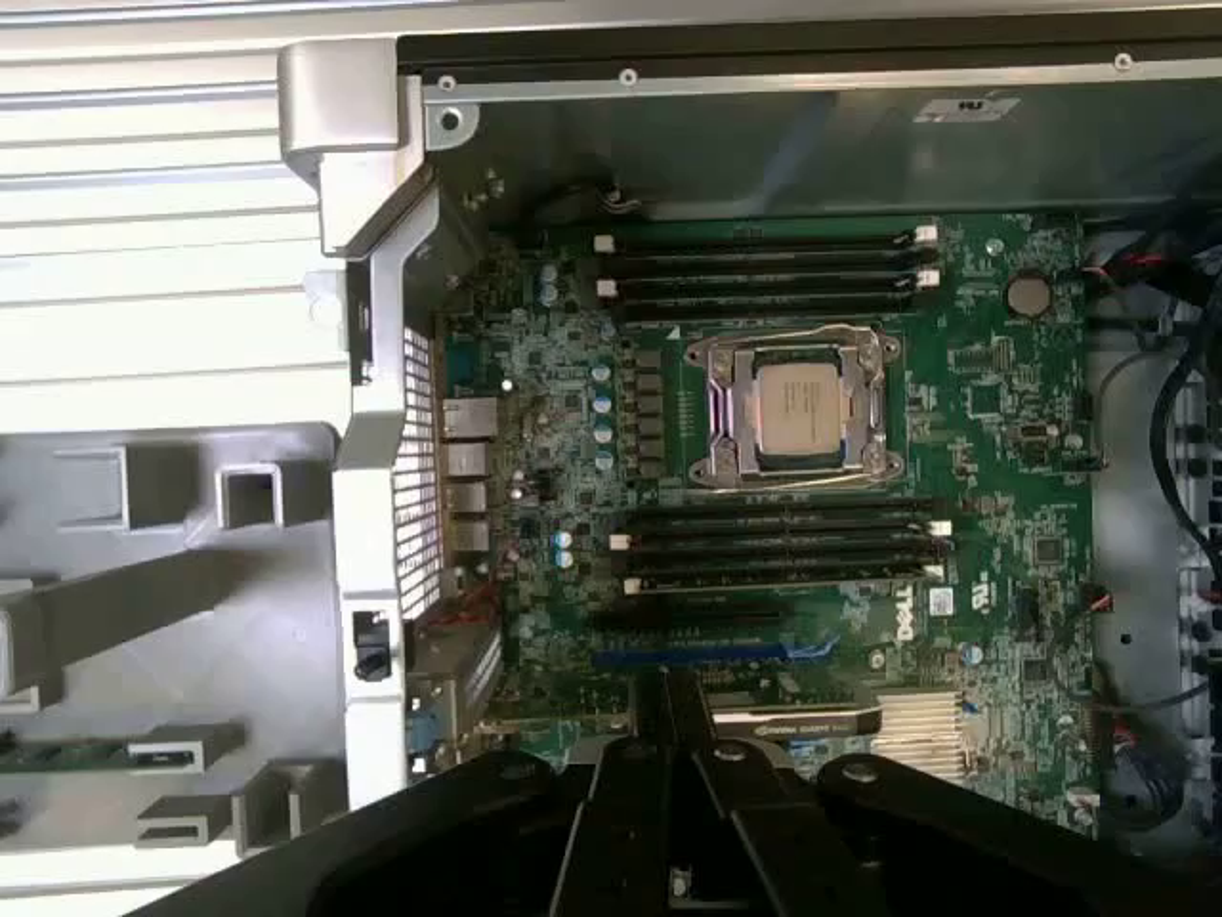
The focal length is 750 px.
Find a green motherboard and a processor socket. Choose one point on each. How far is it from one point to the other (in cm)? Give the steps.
Green motherboard: at (888, 610), depth ≈ 35.8 cm
Processor socket: at (795, 396), depth ≈ 34.9 cm
Gap in the image plane ≈ 11.2 cm
Depth gap = 35.8 − 34.9 = 0.9 cm
Total distance = √(gap in the image plane² + depth gap²) = √(11.2² + 0.9²) = 11.2 cm
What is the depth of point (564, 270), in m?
0.355
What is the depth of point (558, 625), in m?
0.360
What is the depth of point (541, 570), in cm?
35.9
